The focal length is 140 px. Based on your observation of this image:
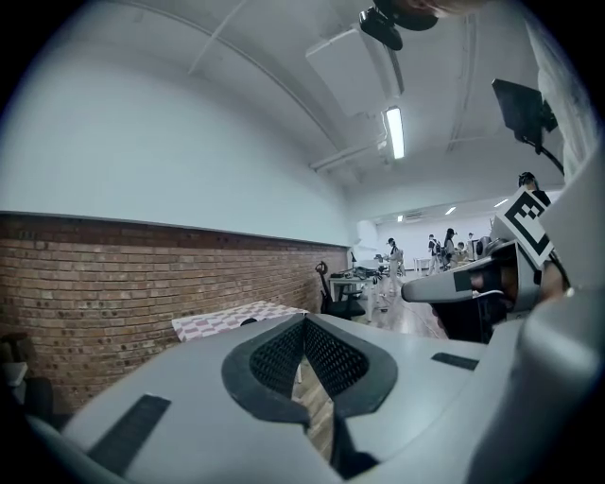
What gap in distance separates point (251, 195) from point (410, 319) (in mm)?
2913

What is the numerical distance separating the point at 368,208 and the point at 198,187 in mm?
3476

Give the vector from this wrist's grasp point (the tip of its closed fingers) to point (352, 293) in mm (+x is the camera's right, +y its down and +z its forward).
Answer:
(570, 545, 1478)

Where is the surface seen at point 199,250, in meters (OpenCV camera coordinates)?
(-0.821, 0.055, 0.991)

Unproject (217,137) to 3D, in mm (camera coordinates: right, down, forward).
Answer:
(-772, -958, 1005)

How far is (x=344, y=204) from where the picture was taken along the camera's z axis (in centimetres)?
351.5

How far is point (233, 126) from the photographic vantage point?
3.734ft

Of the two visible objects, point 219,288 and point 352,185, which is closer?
point 219,288

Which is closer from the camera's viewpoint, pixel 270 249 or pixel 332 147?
pixel 270 249

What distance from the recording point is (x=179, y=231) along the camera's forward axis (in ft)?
2.863

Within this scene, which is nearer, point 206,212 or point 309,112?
point 206,212

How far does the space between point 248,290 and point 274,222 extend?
75.4 cm

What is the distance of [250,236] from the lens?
140.8 centimetres

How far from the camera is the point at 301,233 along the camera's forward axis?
1.884 metres

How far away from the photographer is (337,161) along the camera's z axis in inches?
87.51

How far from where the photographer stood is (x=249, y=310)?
1.076m

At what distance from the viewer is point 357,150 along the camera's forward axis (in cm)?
195.4

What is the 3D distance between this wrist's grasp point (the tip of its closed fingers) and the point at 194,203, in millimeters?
1149

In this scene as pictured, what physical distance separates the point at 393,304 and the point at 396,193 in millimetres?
2576

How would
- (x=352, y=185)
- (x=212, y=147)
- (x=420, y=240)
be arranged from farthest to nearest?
(x=420, y=240) > (x=352, y=185) > (x=212, y=147)

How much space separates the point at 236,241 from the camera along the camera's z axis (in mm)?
1274

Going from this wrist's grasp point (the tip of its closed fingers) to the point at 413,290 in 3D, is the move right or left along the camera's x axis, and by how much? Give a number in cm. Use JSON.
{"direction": "right", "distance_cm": 12.1}

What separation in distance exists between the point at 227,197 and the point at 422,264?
7.015 metres

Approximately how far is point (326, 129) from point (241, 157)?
5.128 feet

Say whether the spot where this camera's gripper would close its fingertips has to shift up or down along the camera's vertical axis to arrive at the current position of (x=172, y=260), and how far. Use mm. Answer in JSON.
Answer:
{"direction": "down", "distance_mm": 72}

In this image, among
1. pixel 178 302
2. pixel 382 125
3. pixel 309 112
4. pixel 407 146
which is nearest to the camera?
pixel 178 302

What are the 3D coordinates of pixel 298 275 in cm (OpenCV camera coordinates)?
(-6.8, 44.8, 193.1)
